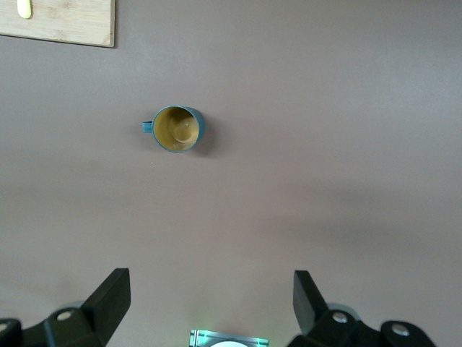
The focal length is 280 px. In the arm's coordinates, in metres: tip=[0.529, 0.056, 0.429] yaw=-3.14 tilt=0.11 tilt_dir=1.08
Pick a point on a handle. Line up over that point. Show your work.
Handle: at (146, 128)
Spot straight below the gripper: (235, 160)
Offset right in the picture: about -0.156 m
Offset up in the picture: about 0.071 m
Picture right, in the arm's axes = (cos(yaw), sin(yaw)) = (cos(-3.14), sin(-3.14)) = (-1.000, -0.002)
Picture up, in the arm's axes = (-sin(yaw), cos(yaw)) = (0.002, -1.000)
Move = offset right * picture right + offset up * picture up = -0.156 * (-1.000, -0.002) + 0.071 * (0.002, -1.000) = (0.156, -0.071) m
Goal = tip + move = (0.529, 0.056) + (0.156, -0.071) = (0.685, -0.015) m
Length of the move = sqrt(0.156^2 + (-0.071)^2) = 0.171 m
Lined up already (within 0.02 m)? 0.171 >= 0.02, so no
